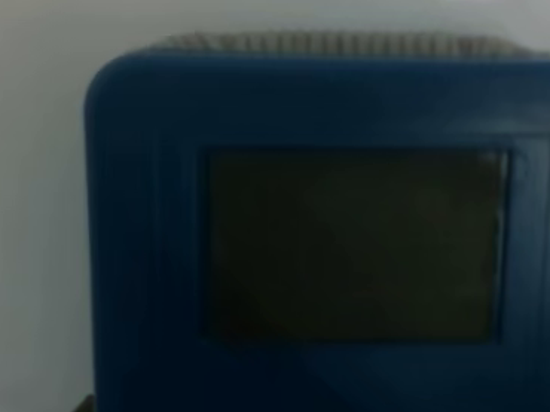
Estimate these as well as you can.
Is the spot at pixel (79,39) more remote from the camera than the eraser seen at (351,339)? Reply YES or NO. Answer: YES.
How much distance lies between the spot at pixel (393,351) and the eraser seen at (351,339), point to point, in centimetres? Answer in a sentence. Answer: The segment joining the spot at pixel (393,351) and the eraser seen at (351,339) has a length of 0.5 centimetres.
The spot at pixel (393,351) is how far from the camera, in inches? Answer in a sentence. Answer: Seen from the camera, the spot at pixel (393,351) lies at a depth of 4.0 inches.
